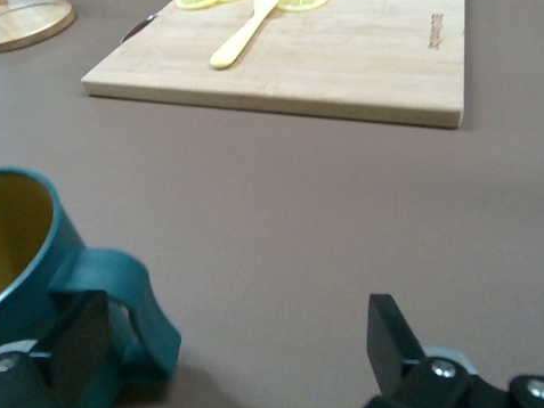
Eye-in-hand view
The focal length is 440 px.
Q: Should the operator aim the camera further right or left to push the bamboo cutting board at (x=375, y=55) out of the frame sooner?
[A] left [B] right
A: [A]
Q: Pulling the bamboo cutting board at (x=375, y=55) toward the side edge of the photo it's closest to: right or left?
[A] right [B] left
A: [A]
